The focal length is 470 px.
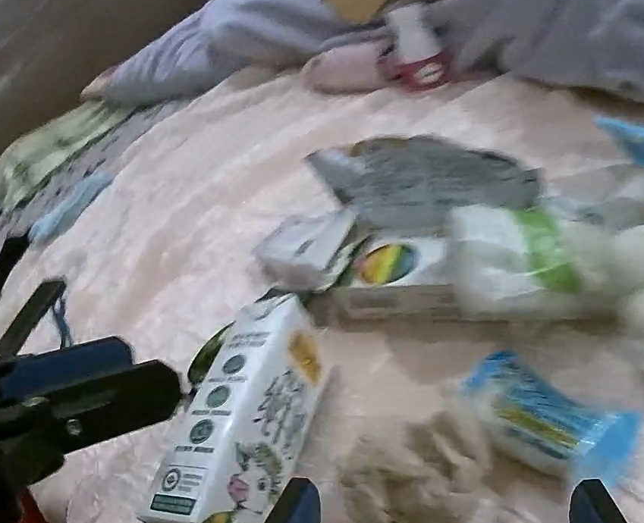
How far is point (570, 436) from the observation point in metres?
0.128

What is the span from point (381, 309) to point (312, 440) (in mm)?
82

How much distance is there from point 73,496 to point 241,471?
17.9 centimetres

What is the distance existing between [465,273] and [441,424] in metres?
0.078

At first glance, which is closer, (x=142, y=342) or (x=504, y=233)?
(x=504, y=233)

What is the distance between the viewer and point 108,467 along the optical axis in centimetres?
25.2

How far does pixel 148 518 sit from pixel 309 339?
0.367 feet

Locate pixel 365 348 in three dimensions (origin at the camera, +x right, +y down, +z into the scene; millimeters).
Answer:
(23, 46, 247)

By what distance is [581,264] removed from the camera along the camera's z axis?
0.630 ft

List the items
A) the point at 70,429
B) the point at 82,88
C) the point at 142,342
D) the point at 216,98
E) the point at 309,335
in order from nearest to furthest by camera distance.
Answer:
1. the point at 70,429
2. the point at 309,335
3. the point at 142,342
4. the point at 216,98
5. the point at 82,88

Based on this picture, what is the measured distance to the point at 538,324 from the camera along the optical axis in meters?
0.205

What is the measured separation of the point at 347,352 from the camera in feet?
0.820

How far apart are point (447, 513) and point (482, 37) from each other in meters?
0.444

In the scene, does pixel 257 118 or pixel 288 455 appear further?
pixel 257 118

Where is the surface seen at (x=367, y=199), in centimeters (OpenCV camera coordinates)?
(2.6, -3.7, 27.7)

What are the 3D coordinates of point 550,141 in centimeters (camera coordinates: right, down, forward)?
(17.5, -10.5, 33.8)

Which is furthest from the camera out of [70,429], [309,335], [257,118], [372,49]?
[257,118]

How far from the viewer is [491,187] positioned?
0.770 ft

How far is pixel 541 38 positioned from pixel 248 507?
426 mm

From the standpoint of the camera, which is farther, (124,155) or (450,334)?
(124,155)

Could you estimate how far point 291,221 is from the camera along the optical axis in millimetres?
356

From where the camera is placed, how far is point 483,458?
130mm

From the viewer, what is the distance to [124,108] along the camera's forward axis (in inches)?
51.20
